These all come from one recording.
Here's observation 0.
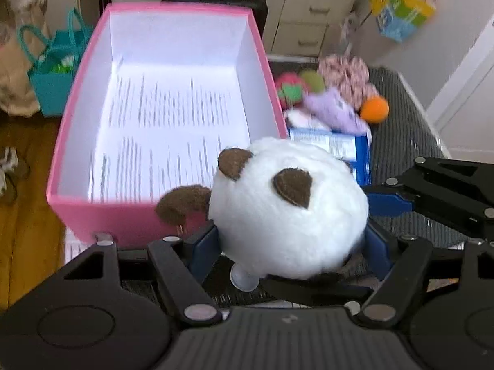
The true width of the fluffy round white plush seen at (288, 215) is 65 mm.
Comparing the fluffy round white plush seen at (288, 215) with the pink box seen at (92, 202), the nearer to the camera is the fluffy round white plush.
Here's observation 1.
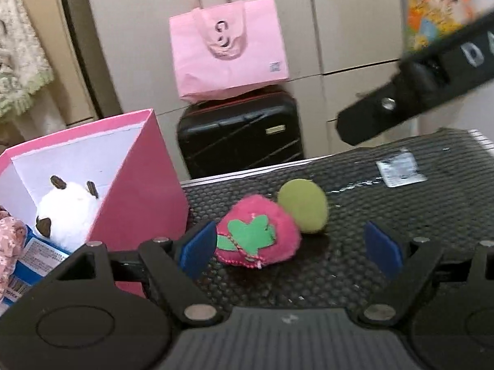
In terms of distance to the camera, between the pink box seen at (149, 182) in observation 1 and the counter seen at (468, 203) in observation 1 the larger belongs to the counter.
